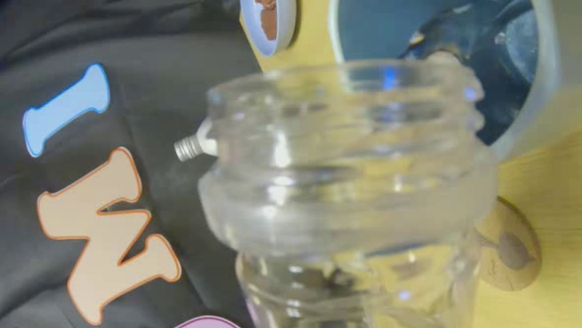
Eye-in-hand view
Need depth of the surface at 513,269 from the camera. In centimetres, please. 18.4 centimetres
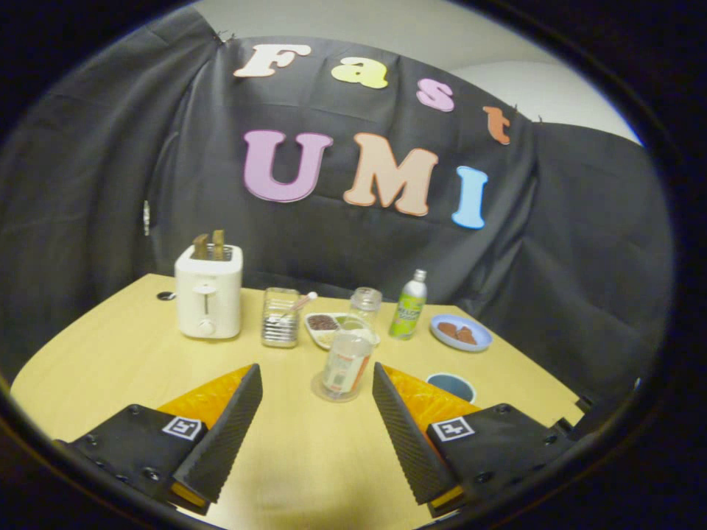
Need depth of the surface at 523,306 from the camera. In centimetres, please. 96.5 centimetres
